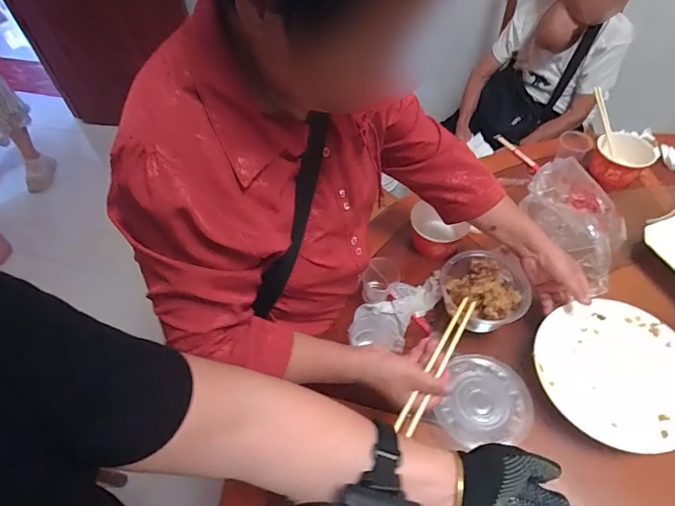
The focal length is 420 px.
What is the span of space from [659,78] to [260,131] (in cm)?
185.5

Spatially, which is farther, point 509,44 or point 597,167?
point 509,44

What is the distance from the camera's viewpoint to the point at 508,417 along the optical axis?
1.978 feet

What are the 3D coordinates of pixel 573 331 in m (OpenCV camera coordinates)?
(0.376, 0.125, 0.667)

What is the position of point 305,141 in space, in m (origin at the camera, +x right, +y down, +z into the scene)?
(-0.035, -0.123, 0.461)

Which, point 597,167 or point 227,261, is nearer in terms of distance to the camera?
point 227,261

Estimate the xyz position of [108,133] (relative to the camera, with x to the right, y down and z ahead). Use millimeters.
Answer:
(-1372, -717, 2511)

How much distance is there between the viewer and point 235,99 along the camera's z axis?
40.1 centimetres

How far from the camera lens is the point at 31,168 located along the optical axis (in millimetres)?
2087

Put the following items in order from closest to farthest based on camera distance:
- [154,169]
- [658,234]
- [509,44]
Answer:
[154,169]
[658,234]
[509,44]

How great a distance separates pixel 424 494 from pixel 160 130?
1.335 ft

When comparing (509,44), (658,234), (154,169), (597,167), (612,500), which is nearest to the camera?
(154,169)

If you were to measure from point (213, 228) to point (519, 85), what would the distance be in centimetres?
137.4

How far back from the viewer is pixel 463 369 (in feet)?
2.11

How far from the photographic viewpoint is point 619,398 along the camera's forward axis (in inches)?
24.08

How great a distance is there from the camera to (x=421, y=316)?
0.74 metres

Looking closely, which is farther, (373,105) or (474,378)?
(474,378)

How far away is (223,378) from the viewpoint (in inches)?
13.59

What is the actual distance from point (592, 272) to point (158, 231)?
640 mm

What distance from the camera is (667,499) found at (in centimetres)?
52.3

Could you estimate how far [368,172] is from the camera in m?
0.60

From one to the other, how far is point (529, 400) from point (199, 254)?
509 mm

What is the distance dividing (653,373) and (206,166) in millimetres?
685
